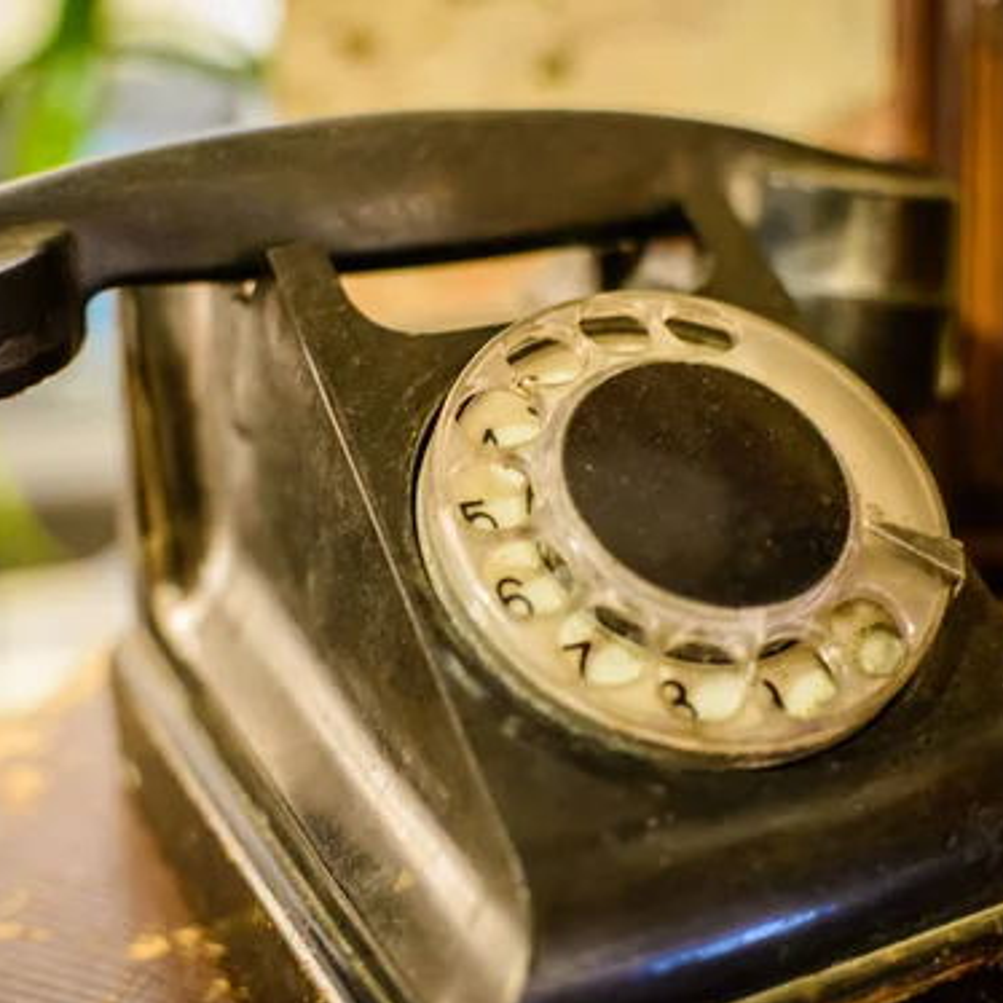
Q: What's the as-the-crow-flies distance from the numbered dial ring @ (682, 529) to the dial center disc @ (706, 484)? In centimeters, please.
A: Approximately 0.9 cm
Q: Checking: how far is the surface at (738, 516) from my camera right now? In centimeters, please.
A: Approximately 31.1 cm
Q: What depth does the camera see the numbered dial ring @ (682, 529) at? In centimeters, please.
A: Approximately 30.9 cm
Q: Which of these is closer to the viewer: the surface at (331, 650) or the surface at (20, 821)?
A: The surface at (331, 650)
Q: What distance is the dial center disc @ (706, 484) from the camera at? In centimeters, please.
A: Approximately 31.3 cm
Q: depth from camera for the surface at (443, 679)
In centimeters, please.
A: Approximately 29.8 cm
